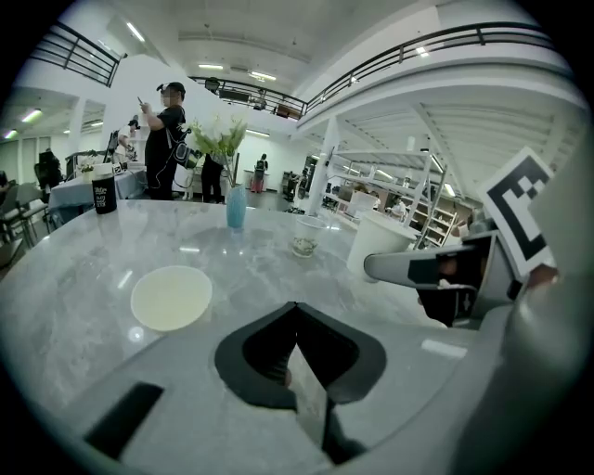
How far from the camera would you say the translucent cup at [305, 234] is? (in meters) I'd say 0.308 m.
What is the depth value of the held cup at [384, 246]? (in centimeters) Looks like 13.1 cm.
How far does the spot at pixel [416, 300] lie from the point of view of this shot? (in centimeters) 26.8 cm from the camera.
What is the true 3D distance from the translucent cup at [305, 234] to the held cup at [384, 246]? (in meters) 0.191 m or so.
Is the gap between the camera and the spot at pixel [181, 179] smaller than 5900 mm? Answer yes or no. yes
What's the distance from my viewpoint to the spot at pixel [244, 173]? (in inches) 179.9 in or so.
